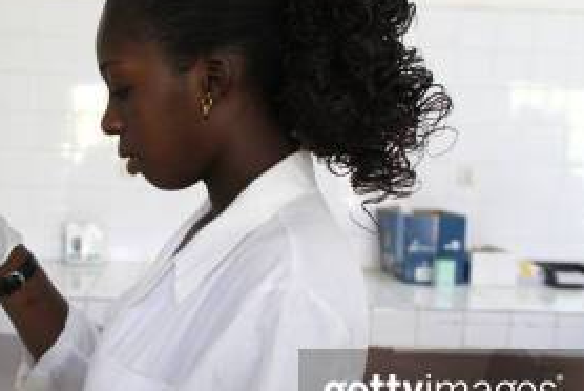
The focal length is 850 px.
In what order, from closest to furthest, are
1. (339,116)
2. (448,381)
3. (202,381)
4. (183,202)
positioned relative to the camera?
(202,381), (339,116), (448,381), (183,202)

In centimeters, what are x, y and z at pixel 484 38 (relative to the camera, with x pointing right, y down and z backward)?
(67, -55, -318)

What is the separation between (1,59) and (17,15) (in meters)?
0.17

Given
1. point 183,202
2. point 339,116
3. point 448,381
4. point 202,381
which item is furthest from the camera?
point 183,202

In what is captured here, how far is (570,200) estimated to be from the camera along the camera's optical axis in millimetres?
3269

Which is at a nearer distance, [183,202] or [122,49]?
[122,49]

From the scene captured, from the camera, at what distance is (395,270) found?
9.90 feet

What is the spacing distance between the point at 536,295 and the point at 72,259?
157cm

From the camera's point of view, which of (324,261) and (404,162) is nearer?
(324,261)

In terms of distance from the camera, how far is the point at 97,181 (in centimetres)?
302

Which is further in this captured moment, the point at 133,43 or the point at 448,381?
the point at 448,381

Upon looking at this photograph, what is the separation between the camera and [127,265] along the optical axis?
2.99 metres

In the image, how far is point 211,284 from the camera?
835mm

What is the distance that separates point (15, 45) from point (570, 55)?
6.50 ft

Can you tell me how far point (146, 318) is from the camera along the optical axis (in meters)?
0.86

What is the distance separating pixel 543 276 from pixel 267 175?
7.78 ft

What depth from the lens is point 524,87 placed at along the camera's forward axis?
10.5ft

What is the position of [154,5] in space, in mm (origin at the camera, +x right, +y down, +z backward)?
(-141, -192, -865)

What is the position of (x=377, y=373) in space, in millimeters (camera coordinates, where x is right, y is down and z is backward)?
(248, 525, -2511)

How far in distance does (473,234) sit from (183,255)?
2.46 meters

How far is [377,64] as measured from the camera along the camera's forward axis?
900 mm

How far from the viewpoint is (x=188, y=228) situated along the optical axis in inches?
42.9

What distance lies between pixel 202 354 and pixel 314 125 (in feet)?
0.90
